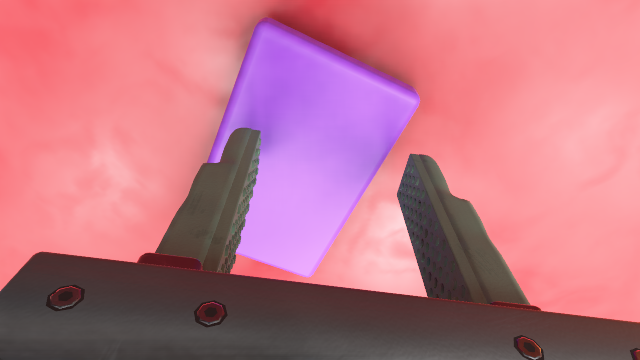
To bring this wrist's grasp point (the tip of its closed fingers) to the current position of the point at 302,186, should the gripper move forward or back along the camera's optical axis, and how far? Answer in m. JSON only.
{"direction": "forward", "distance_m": 0.020}

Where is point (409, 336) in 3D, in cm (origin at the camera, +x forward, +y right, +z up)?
(6.0, 1.4, -2.4)

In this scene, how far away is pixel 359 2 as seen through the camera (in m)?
0.147

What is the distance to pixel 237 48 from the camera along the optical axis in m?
0.156

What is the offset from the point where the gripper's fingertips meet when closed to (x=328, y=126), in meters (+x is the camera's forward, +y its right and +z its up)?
(0.005, -0.001, 0.015)

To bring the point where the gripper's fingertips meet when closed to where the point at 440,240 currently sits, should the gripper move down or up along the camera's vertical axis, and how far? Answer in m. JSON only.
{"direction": "down", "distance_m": 0.024}

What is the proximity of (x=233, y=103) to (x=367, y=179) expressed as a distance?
6.5cm

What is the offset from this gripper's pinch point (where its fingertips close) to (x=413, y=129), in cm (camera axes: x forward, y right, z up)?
(2.1, 3.7, 1.6)

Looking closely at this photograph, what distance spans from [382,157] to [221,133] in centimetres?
6.8

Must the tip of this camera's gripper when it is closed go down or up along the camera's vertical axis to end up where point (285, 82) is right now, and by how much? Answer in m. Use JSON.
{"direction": "up", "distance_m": 0.031}

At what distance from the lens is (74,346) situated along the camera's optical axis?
5.0cm

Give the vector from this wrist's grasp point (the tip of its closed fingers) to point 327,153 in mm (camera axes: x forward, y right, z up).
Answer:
(11, -2, 5)

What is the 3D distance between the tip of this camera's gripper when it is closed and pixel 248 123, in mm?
38

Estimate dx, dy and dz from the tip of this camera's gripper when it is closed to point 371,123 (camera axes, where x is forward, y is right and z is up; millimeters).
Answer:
(4, 16, 16)

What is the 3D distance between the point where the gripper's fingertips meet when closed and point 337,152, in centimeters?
1.2

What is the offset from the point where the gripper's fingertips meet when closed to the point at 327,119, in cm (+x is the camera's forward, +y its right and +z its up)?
(0.3, -0.2, 1.8)

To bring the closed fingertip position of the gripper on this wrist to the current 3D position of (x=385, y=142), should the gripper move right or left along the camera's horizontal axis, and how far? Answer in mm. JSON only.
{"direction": "right", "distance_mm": 22}

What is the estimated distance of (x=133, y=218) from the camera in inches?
7.93

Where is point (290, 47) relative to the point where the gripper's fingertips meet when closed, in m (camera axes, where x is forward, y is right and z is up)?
(-0.011, -0.015, 0.042)

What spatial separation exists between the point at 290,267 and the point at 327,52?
108 mm
